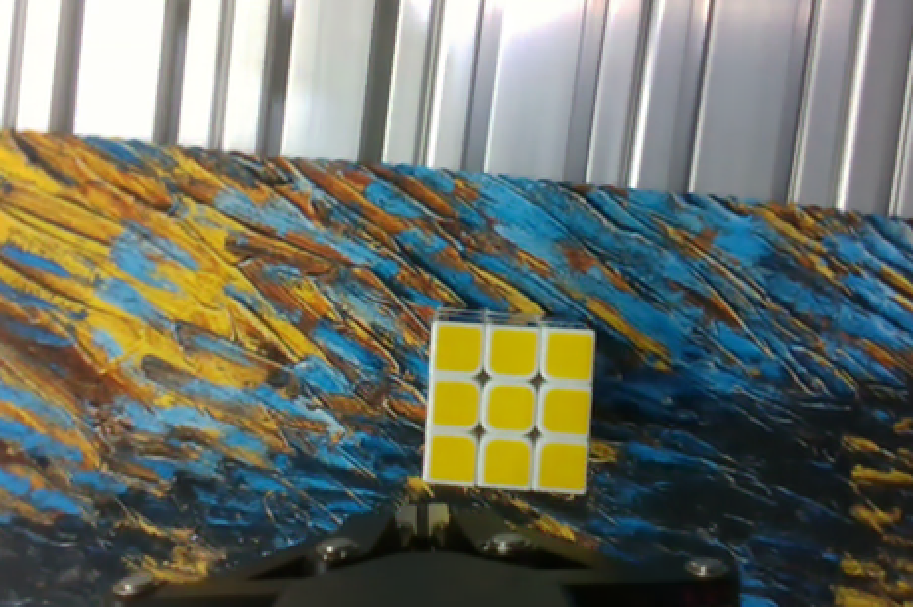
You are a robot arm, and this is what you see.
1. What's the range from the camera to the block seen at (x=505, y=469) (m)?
0.336 metres
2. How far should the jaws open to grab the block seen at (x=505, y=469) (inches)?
0.7 inches
